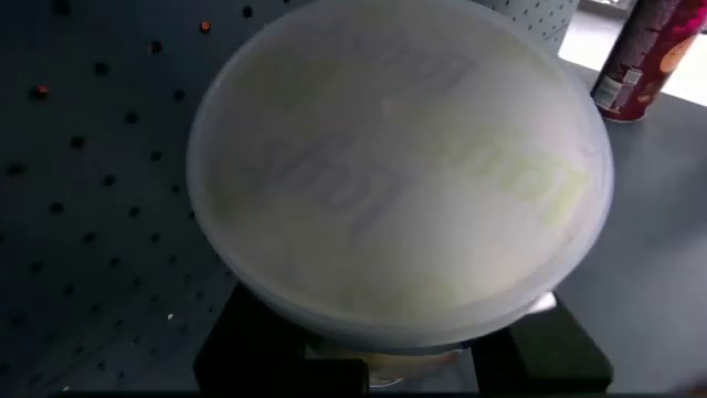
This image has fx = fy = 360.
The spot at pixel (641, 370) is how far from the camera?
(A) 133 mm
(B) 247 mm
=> (B)
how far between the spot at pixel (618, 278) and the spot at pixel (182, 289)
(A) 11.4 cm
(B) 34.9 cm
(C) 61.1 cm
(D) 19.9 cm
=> (B)
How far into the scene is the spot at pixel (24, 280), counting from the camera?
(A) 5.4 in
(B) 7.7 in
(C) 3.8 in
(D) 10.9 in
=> (B)
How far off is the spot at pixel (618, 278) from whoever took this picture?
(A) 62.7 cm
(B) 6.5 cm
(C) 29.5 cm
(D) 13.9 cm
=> (C)
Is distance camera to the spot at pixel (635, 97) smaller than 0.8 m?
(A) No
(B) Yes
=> (B)
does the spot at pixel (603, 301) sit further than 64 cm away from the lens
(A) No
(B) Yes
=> (A)
